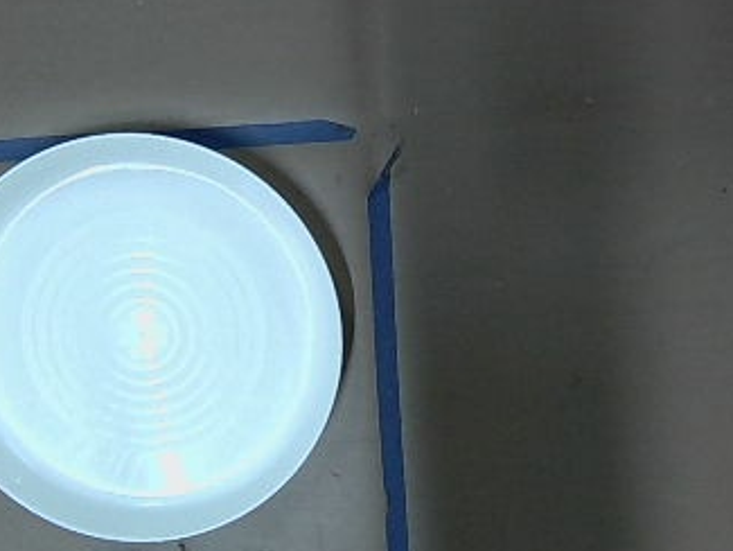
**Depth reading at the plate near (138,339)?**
Its depth is about 18.7in.

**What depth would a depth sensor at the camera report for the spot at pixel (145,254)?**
I'd say 18.5in.

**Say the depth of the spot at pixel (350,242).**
Close to 18.6in.

